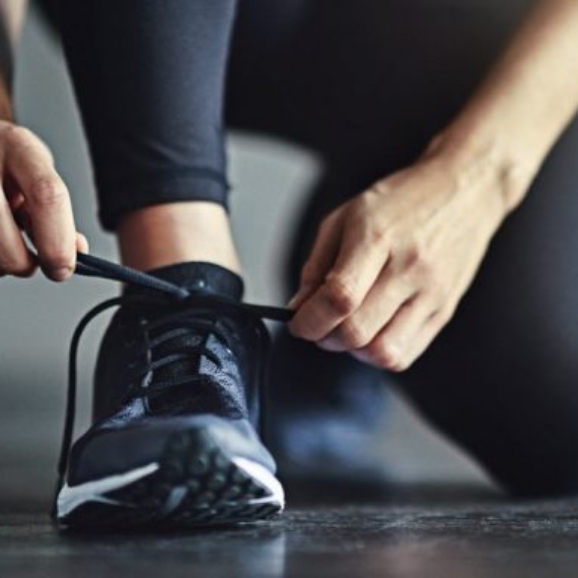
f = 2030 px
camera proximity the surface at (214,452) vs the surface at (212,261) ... surface at (214,452)
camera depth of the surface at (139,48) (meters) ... 1.05
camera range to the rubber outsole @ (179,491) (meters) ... 0.91
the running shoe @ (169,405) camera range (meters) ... 0.97
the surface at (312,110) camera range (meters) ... 1.31
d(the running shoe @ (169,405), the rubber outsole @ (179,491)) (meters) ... 0.08
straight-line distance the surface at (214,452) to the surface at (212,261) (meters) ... 0.17
